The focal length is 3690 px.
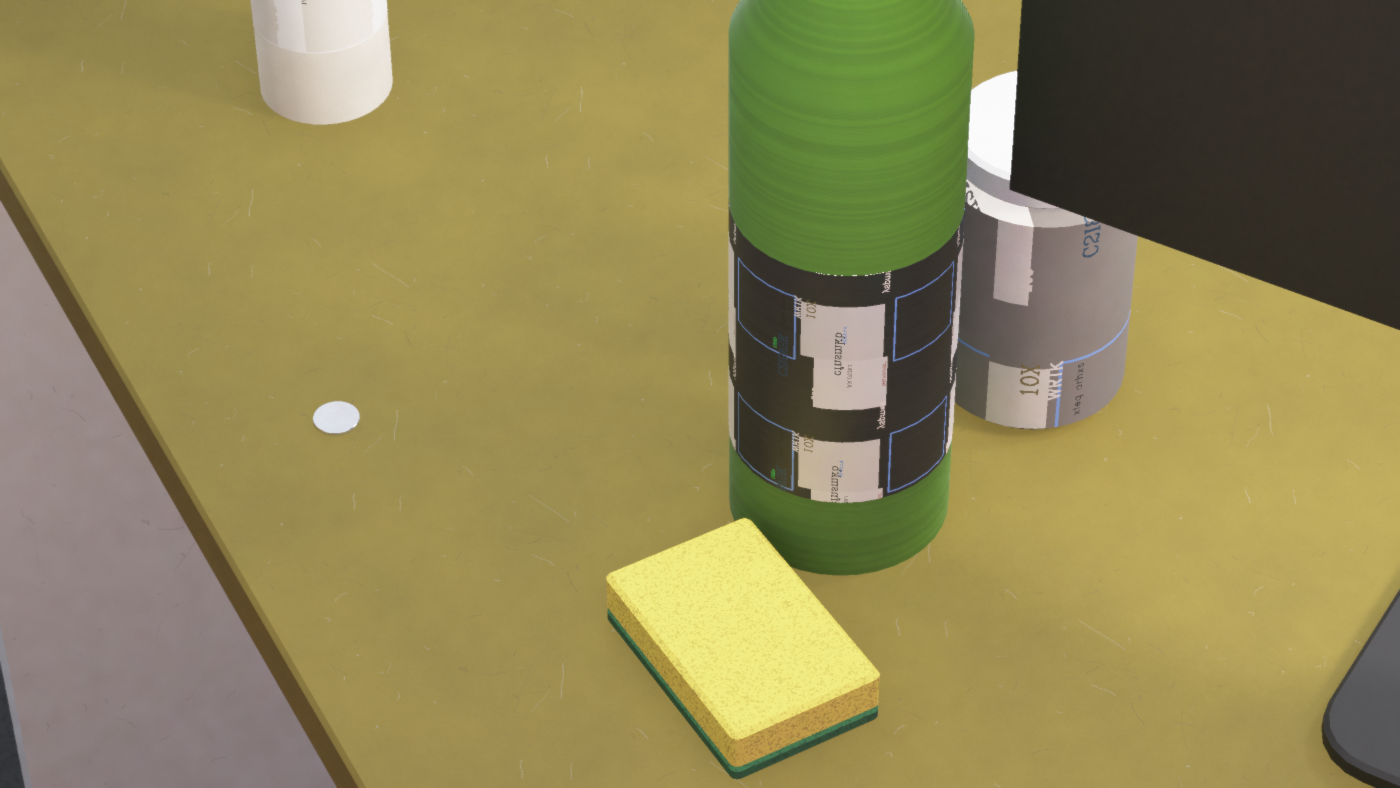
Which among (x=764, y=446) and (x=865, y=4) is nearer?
(x=865, y=4)

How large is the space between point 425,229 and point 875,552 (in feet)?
0.92

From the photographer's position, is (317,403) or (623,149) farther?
(623,149)

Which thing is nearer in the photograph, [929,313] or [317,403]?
[929,313]

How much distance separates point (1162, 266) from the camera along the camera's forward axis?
5.188 feet

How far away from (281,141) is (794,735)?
43.0 cm

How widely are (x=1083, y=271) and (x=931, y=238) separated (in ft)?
0.40

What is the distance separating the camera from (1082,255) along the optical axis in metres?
1.44

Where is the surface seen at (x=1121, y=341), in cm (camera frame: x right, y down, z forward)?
(17.1, -2.1, 149.4)

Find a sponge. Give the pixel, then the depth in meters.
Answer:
[742, 648], 1.383 meters

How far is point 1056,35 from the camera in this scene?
133.2cm

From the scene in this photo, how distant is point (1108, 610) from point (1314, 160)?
8.56 inches

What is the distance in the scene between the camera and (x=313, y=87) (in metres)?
1.64

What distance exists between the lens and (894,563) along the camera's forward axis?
57.03 inches

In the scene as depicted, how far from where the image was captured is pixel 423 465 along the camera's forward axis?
1.49m

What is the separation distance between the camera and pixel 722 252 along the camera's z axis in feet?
5.21

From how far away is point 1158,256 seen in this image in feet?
5.20

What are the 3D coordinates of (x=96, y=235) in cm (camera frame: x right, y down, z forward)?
(-26.2, -6.9, 160.0)
